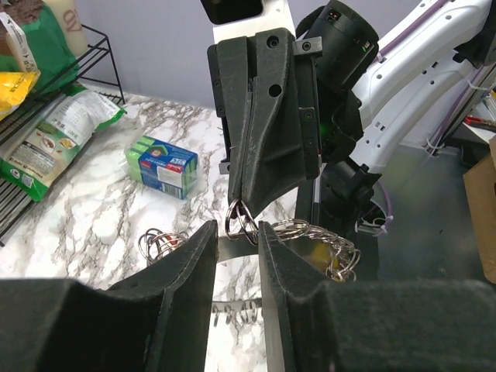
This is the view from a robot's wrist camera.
1. The length of the blue-green sponge packet is what in meters?
Approx. 0.140 m.
2. Is the blue-green sponge packet's width under 0.05 m?
No.
3. Guess how far the blue-green sponge packet is from the lens. Measure in meters.
Approx. 0.548 m.
4. What's the range from the camera to the yellow chip bag in meters?
Approx. 0.465 m.
